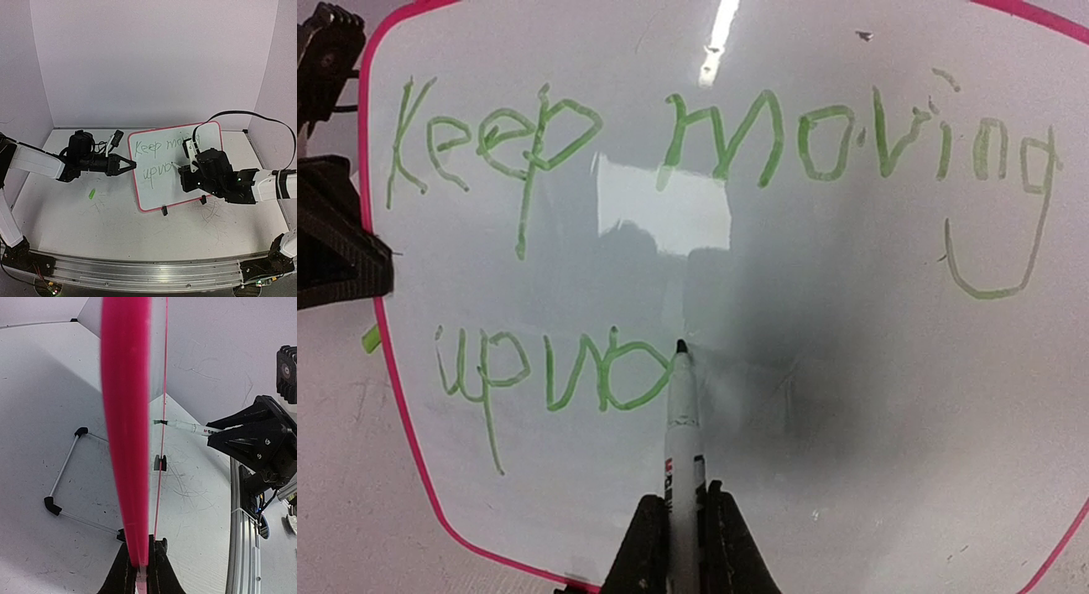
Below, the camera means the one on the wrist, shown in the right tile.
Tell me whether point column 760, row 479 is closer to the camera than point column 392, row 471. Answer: yes
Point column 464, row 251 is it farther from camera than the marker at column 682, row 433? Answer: yes
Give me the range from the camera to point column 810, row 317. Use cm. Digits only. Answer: 12.5
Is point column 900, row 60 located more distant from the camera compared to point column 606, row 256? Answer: no
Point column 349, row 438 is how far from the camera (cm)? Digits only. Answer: 26.9
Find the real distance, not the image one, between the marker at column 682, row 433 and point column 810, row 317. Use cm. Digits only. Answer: 5.2
